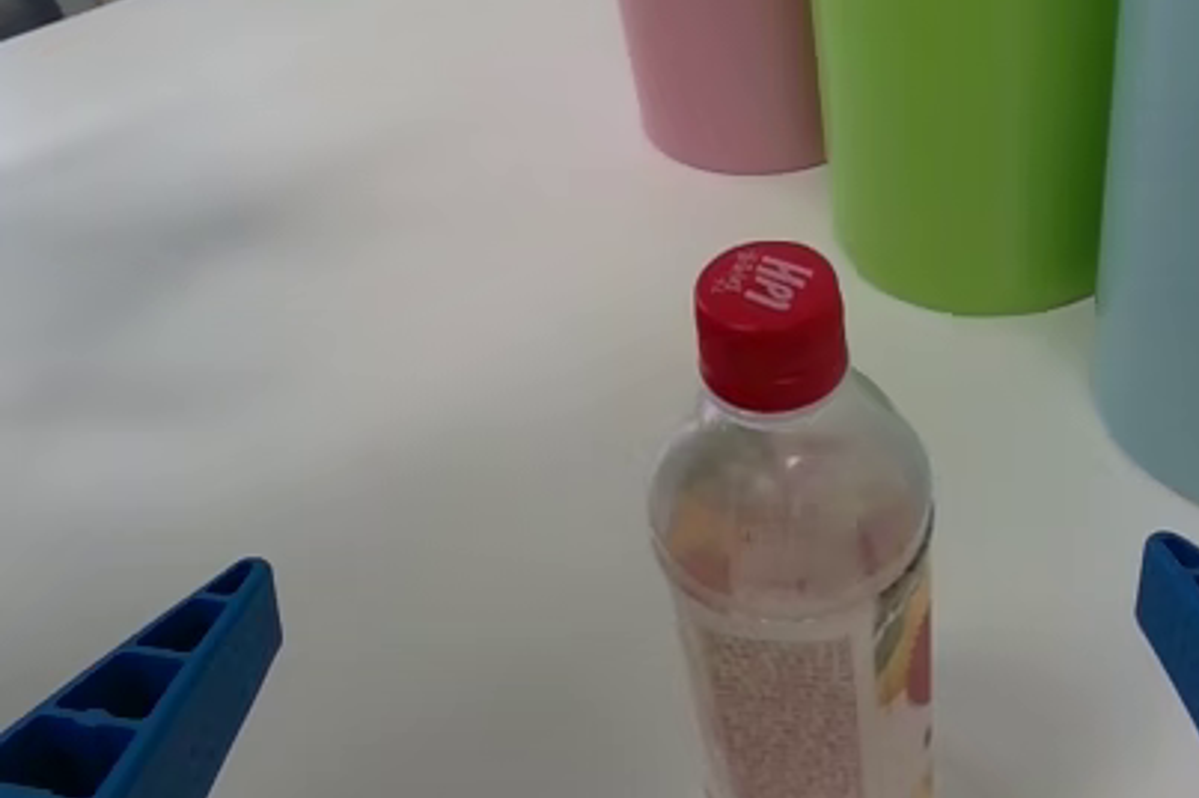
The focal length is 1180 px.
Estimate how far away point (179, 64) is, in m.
0.835
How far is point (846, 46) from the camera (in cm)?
48.4
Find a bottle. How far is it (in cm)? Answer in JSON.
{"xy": [795, 528], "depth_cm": 24.7}
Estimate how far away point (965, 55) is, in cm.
44.8
